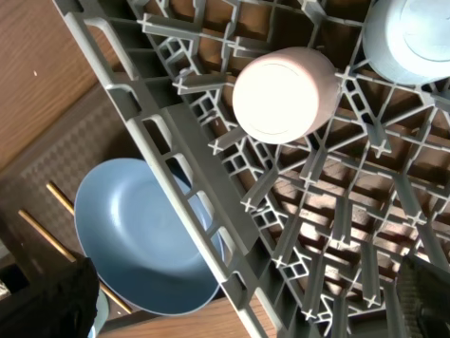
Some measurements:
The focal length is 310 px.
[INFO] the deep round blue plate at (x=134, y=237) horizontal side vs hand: left
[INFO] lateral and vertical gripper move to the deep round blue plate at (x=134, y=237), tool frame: left 146 mm and down 187 mm
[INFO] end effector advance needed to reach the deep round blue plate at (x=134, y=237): 269 mm
